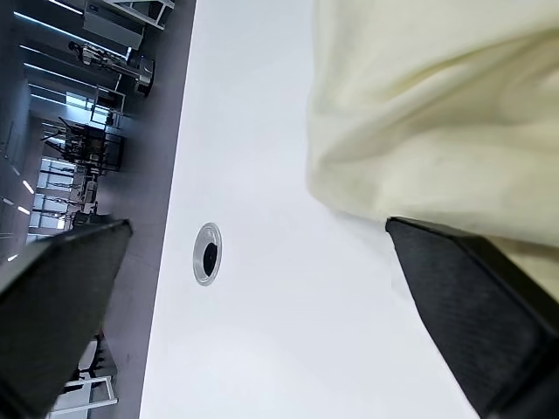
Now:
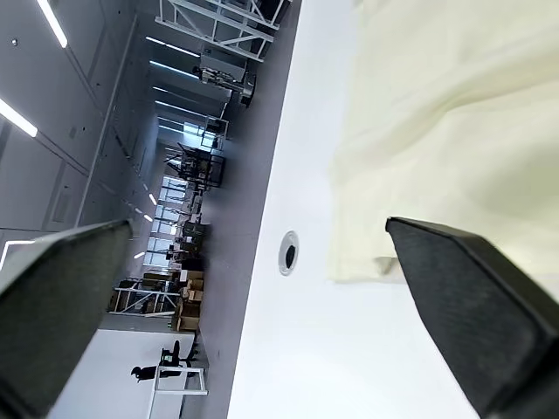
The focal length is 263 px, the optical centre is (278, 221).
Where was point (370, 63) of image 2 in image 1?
out of view
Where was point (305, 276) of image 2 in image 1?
[230, 284]
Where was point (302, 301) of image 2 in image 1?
[229, 318]
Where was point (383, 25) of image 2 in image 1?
out of view
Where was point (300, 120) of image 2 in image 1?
[211, 83]
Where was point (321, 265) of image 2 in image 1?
[253, 270]
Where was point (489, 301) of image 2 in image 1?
on the gripper
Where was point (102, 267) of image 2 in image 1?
on the gripper
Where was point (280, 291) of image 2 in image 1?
[198, 304]
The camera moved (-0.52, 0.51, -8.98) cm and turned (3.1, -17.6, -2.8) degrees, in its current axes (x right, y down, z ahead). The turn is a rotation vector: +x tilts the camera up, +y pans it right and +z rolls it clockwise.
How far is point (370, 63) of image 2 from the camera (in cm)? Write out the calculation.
In image 1: out of view, so can't triangulate
Depth by eye ≈ 34.6 cm
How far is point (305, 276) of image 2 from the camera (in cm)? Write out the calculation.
In image 1: (230, 284)
Lens distortion: small
With the camera's turn undone = (230, 284) rotated by (-3.1, 17.6, 2.8) degrees = (308, 298)
Disparity in y = 298 - 276 = 22 px
Pixels from centre = 298 - 221 = 77 px
Depth = (focal length × move down - pixels from centre × move ahead) / disparity = (263 × 0.51 - 77 × (-8.98)) / 22 = (134.13 - (-691.46)) / 22 = 825.59 / 22 = 37.5 cm
